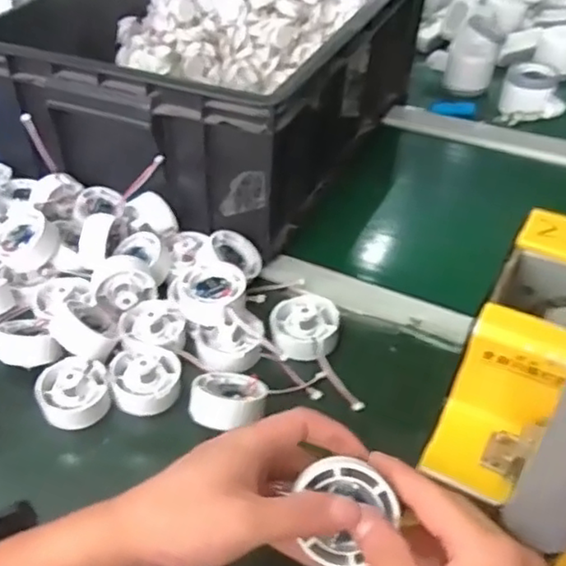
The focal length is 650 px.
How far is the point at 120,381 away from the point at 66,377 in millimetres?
42

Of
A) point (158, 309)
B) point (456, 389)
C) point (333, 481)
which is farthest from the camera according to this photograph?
point (158, 309)

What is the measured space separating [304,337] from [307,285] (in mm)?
79

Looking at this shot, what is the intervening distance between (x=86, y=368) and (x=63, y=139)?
0.254 m

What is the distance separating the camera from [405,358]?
529 mm

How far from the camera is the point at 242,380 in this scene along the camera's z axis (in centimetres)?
49.1

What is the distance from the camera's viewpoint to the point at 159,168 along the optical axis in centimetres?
59.8

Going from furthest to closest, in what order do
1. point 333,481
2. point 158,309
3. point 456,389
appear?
point 158,309 > point 456,389 > point 333,481

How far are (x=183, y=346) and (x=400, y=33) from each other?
50.1cm

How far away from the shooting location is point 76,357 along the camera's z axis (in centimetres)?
50.0

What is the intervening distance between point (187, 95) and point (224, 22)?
1.105ft

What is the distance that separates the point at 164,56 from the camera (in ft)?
2.415

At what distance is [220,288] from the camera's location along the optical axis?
1.740 feet

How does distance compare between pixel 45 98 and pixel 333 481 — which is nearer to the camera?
pixel 333 481

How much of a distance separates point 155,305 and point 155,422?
0.365ft

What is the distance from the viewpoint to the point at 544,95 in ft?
2.761

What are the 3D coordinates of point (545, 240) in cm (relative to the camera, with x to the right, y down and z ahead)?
(15.6, -2.4, 42.2)

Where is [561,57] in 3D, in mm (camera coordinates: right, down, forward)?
(358, -293, 933)

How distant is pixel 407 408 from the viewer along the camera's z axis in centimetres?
49.5

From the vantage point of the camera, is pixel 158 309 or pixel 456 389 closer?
pixel 456 389

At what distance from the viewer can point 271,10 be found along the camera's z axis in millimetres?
844

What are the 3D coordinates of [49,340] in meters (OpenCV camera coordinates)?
(-0.187, 0.046, 0.496)
